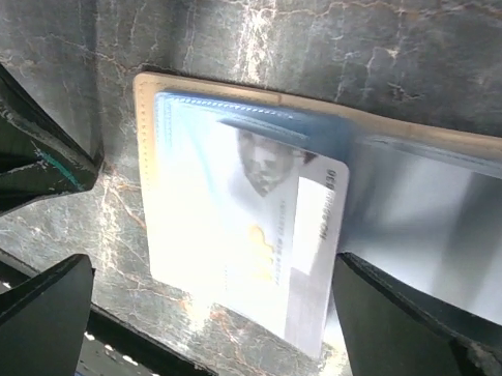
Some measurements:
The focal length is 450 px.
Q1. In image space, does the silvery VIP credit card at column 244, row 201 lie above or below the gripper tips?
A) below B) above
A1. B) above

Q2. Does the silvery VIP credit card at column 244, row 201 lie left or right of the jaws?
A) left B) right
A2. B) right

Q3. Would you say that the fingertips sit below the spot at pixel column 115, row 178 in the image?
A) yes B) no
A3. A) yes

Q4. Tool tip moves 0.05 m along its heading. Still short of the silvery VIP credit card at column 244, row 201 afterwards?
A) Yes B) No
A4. B) No

